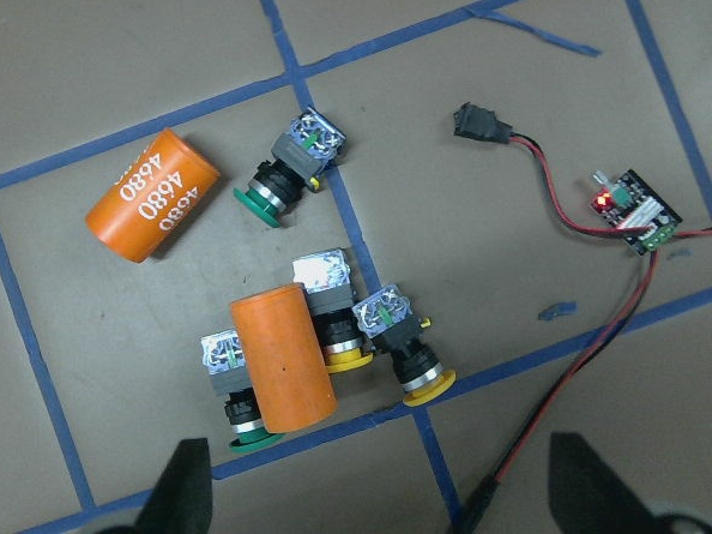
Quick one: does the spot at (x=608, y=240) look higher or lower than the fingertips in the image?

Higher

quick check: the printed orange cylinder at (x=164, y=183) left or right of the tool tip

Left

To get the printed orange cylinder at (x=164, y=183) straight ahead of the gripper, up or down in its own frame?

Up

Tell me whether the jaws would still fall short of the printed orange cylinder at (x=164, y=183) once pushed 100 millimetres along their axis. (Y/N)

Y

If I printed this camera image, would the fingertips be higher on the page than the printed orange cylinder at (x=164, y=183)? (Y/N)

N

